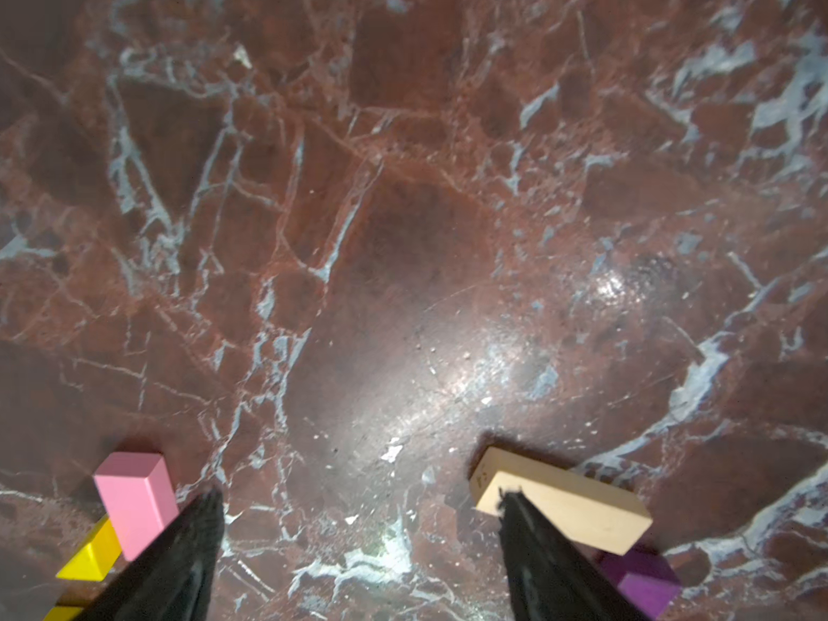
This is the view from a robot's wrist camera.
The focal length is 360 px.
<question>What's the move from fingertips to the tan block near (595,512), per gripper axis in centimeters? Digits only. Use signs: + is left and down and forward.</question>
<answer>[-10.7, 6.7, 4.5]</answer>
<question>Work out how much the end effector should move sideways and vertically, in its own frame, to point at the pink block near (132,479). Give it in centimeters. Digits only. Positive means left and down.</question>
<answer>[11.7, 6.9]</answer>
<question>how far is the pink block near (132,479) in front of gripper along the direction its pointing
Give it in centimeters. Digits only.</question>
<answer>6.2</answer>
